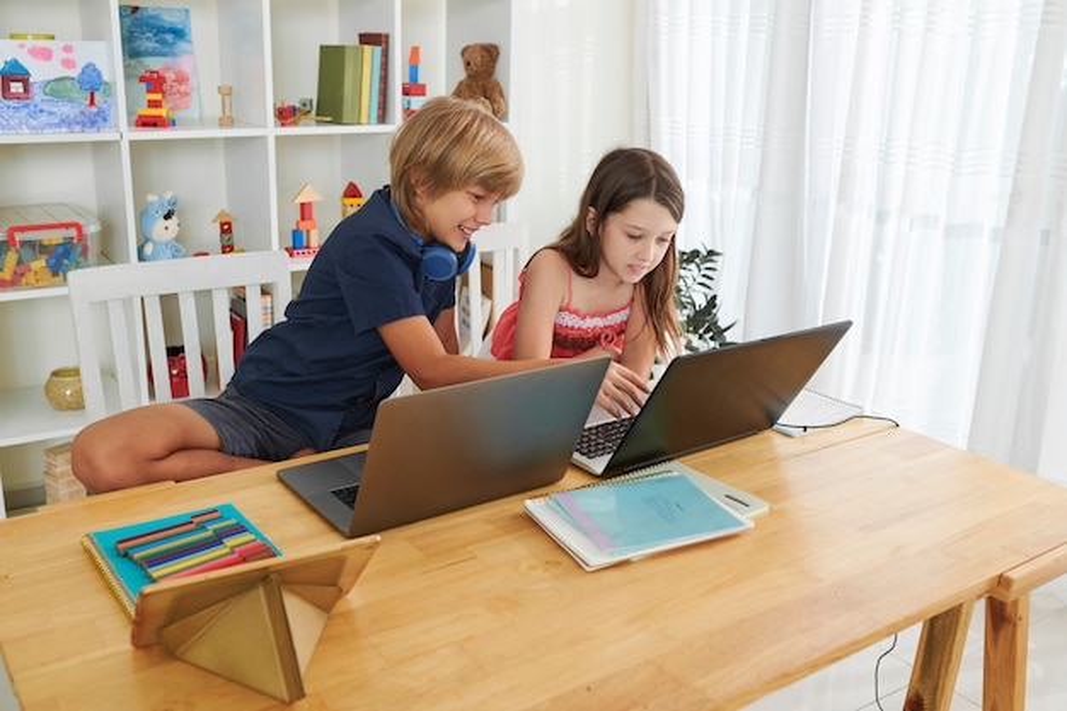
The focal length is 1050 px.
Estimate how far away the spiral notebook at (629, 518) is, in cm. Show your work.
Edges: (560, 547), (756, 498)
Actual size ≈ 25.3 cm
Apparent size = √((756 − 560)² + (547 − 498)²) = 202 px
Distance = focal length × actual size ÷ apparent size = 1050 × 25.3 ÷ 202 = 131.5 cm
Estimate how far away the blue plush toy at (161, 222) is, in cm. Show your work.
Edges: (161, 194), (161, 260)
Actual size ≈ 17.1 cm
Apparent size = 260 − 194 = 66 px
Distance = focal length × actual size ÷ apparent size = 1050 × 17.1 ÷ 66 = 272.0 cm
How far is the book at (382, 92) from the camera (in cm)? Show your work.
Edges: (376, 31), (376, 123)
Actual size ≈ 25.1 cm
Apparent size = 123 − 31 = 92 px
Distance = focal length × actual size ÷ apparent size = 1050 × 25.1 ÷ 92 = 286.5 cm
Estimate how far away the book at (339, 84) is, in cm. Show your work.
Edges: (341, 44), (337, 124)
Actual size ≈ 21.7 cm
Apparent size = √((341 − 337)² + (124 − 44)²) = 80 px
Distance = focal length × actual size ÷ apparent size = 1050 × 21.7 ÷ 80 = 284.8 cm
